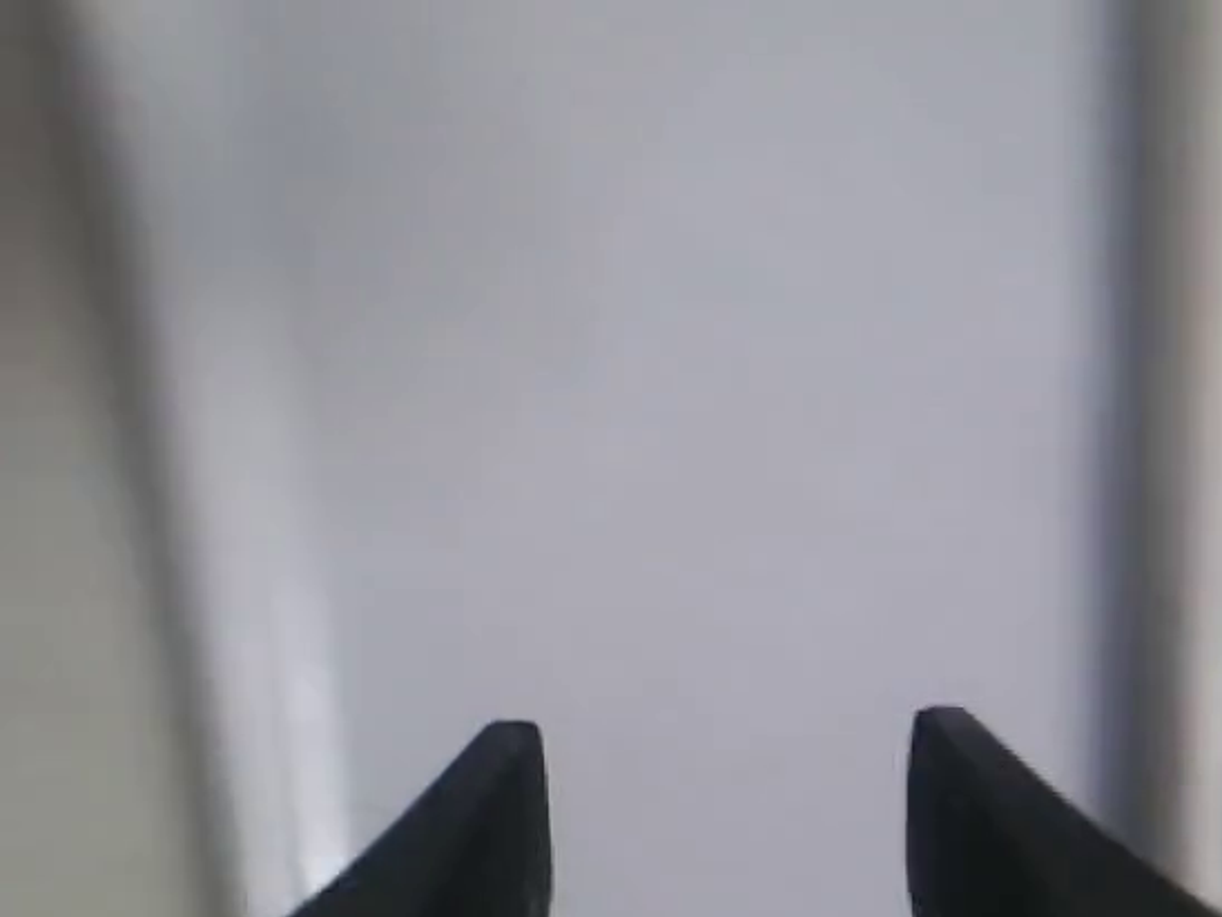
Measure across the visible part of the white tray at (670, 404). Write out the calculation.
Real size ≈ 16.6 cm
Edge pixels: (188, 535), (1100, 535)
Size in the image = 1100 - 188 = 912 px
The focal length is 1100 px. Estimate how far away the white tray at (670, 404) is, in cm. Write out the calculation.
Distance from the camera = focal length * real size / size in the image = 1100 * 16.6 / 912 = 20.0 cm
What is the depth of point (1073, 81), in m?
0.187
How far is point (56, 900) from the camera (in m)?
0.214
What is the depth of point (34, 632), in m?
0.205
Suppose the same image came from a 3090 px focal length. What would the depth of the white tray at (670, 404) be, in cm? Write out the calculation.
Distance from the camera = focal length * real size / size in the image = 3090 * 16.6 / 912 = 56.2 cm
